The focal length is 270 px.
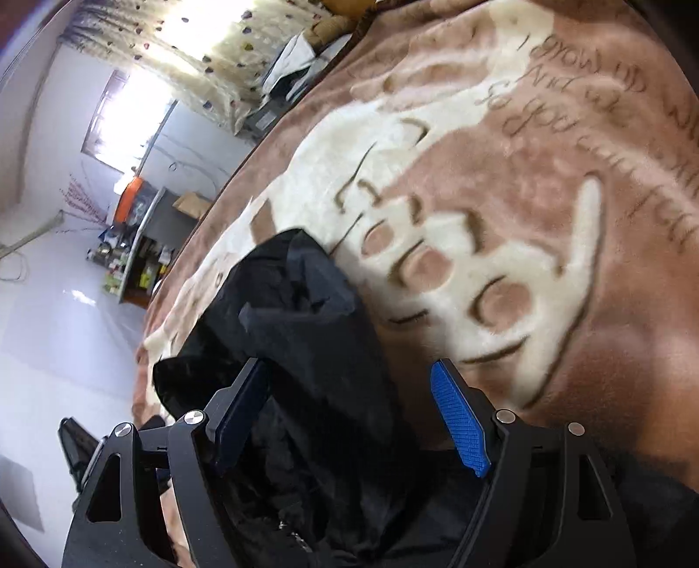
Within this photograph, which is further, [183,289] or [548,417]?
[183,289]

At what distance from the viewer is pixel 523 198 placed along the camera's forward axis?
161 mm

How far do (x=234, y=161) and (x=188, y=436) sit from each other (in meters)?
1.736

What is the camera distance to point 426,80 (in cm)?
27.9

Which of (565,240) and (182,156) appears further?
(182,156)

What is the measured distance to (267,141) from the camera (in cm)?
61.5

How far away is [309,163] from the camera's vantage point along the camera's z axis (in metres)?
0.401

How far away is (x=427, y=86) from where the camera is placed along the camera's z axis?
273mm

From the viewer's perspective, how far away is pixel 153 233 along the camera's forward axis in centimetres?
119.5

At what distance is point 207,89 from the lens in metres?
0.929

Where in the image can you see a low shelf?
(139, 245)

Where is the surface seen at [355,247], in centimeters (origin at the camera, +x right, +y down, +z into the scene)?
(0.8, -4.6, 26.8)

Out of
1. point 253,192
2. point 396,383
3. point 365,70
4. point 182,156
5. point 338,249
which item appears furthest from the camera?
point 182,156

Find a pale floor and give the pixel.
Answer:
(52, 328)

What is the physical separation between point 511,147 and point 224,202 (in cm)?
71.1

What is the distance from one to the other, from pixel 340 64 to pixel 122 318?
195.1 centimetres

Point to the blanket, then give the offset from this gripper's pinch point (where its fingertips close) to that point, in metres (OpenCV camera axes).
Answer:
(546, 197), offset (0.145, -0.107, 0.018)

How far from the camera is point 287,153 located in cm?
48.5

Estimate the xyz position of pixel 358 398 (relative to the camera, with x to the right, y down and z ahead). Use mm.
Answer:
(6, 60, 147)

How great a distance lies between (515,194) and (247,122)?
140.6cm
